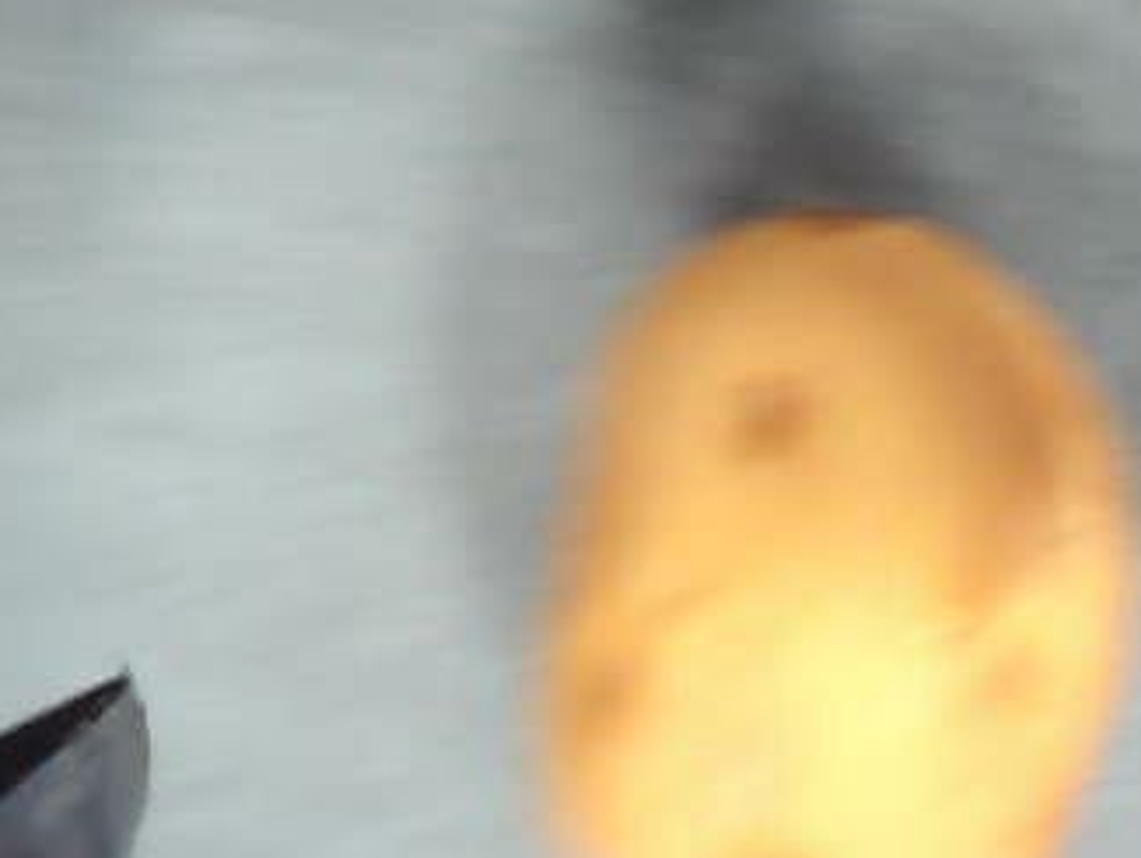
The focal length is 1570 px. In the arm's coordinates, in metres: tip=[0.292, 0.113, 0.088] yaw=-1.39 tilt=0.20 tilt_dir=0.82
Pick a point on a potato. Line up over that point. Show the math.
Potato: pixel (841, 618)
Spot straight below the gripper: (747, 616)
Error right in the image ≈ 0.010 m
Error up in the image ≈ 0.001 m
Image right, in the arm's axes = (cos(yaw), sin(yaw)) = (cos(-1.39), sin(-1.39)) = (0.180, -0.984)
Image up, in the arm's axes = (-sin(yaw), cos(yaw)) = (0.984, 0.180)
Move = error right · image right + error up · image up = 0.010 · (0.180, -0.984) + 0.001 · (0.984, 0.180) = (0.003, -0.010) m
Goal = tip + move = (0.292, 0.113) + (0.003, -0.010) = (0.295, 0.103) m
Distance to move = √(0.003² + (-0.010)²) = 0.010 m
Lined up before moving (within 0.02 m)? 0.010 < 0.02, so yes
